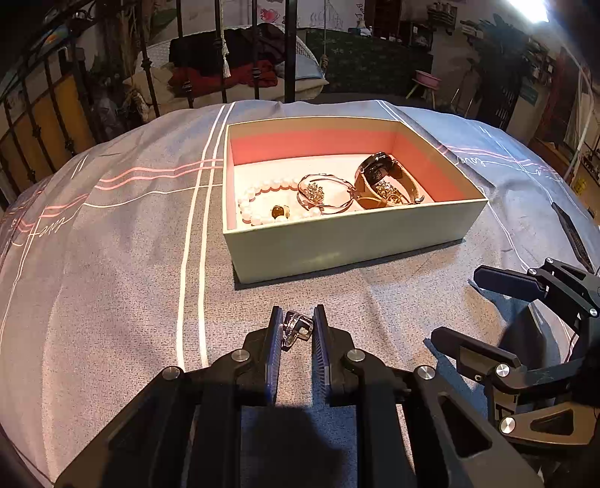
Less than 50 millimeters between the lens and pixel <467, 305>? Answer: no
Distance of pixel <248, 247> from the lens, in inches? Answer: 4.6 inches
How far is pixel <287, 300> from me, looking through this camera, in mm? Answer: 134 millimeters
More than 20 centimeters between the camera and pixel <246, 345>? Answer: no
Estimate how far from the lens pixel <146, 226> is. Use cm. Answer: 16.5 centimeters
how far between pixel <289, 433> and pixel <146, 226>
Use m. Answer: 0.185 meters
